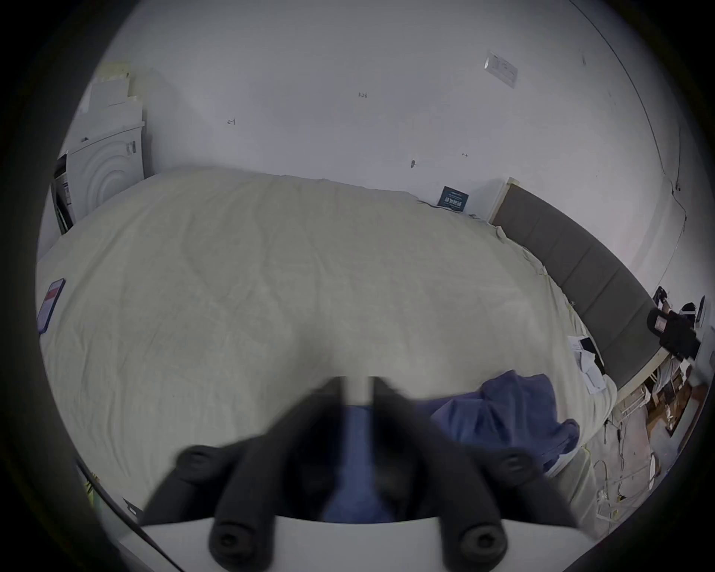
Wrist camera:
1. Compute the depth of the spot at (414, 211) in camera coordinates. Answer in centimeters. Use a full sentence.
From the lens, the spot at (414, 211) is about 81.8 cm away.
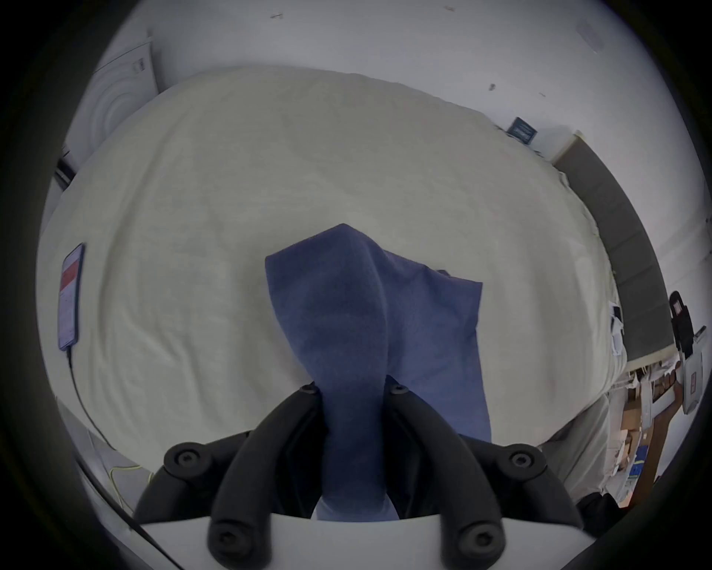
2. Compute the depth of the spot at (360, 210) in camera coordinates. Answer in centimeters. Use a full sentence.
From the lens, the spot at (360, 210) is about 25.3 cm away.
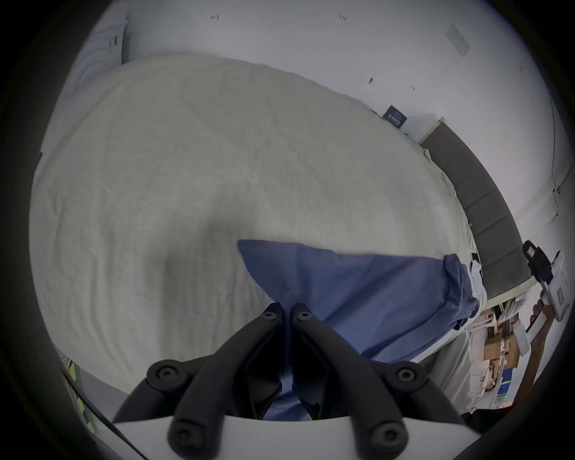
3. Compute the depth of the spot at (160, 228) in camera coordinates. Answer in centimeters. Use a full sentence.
From the lens, the spot at (160, 228) is about 13.3 cm away.
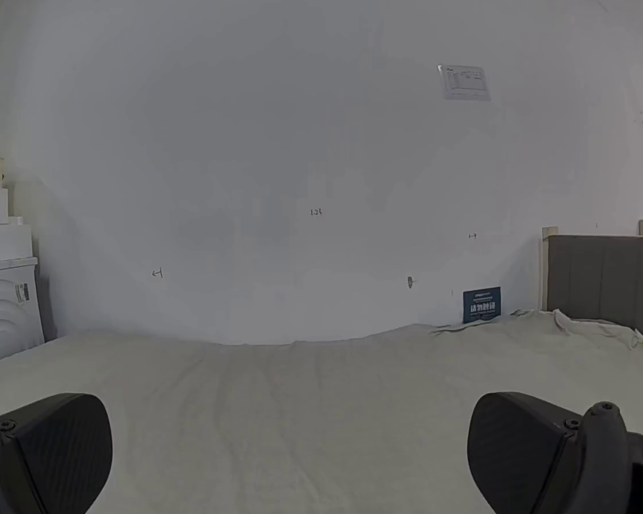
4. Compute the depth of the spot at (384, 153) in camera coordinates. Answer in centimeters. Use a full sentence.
From the lens, the spot at (384, 153) is about 118.2 cm away.
